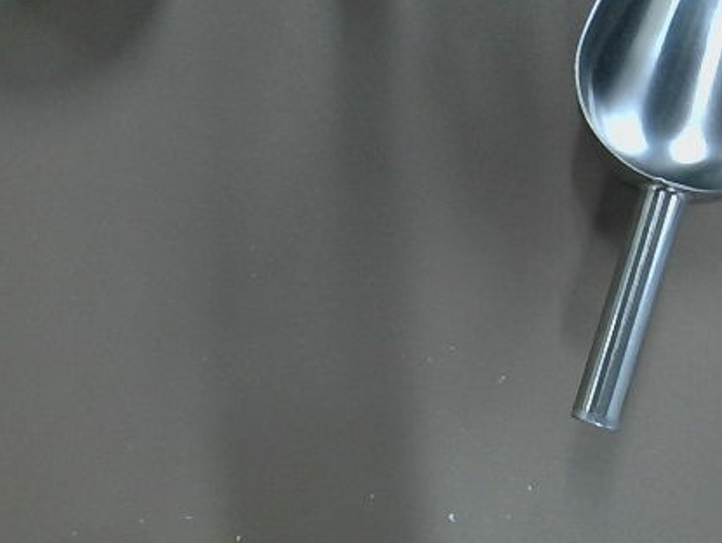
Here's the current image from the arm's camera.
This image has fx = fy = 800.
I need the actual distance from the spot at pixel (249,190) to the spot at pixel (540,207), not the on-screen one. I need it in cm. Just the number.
13.1

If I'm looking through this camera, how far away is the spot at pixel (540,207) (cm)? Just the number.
35.1

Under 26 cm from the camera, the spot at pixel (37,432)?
no

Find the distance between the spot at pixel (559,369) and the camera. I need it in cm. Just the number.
34.7

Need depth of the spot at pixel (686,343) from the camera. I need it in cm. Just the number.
33.9

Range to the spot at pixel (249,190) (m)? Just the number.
0.373

